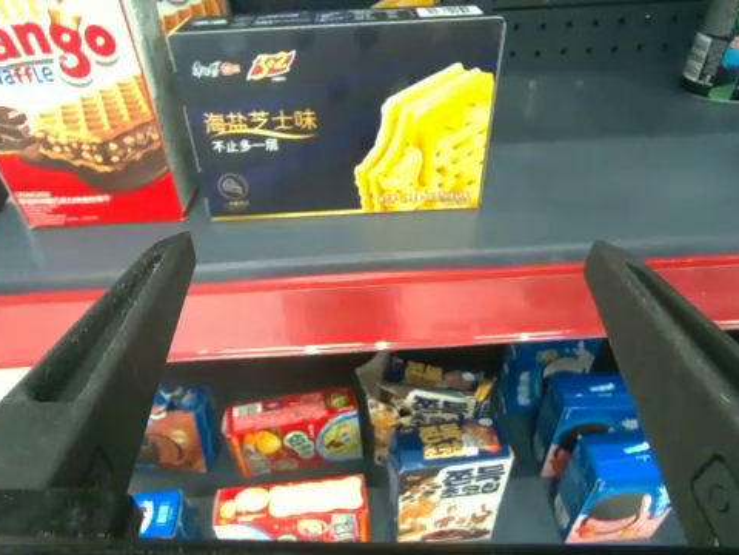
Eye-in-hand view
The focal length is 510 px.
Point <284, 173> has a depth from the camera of 27.6 cm.
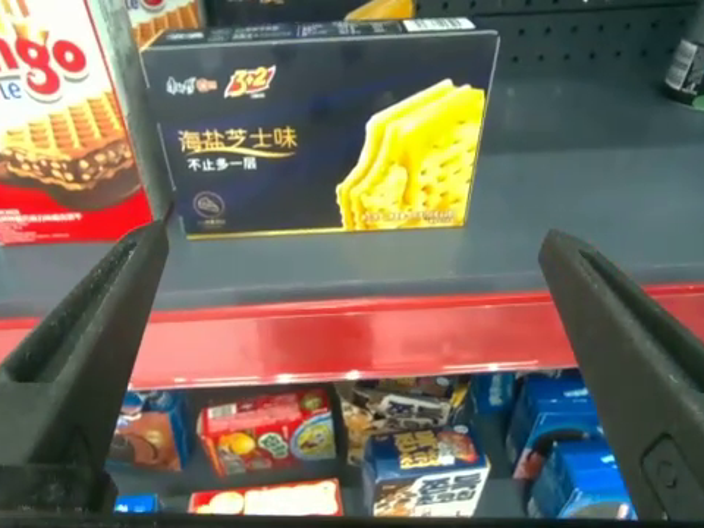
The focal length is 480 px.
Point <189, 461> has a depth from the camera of 56.5 cm.
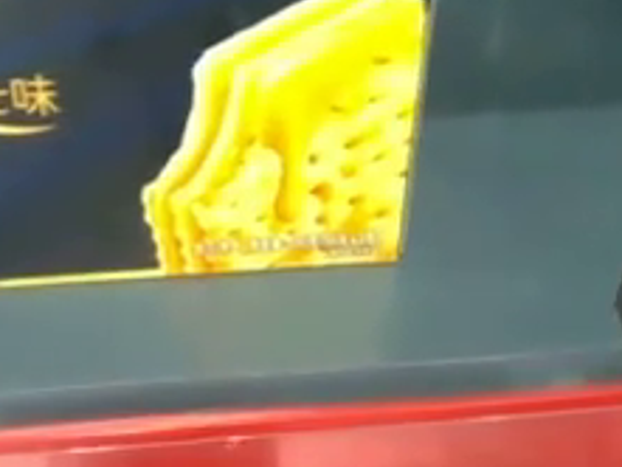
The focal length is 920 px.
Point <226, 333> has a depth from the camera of 23.4 cm.
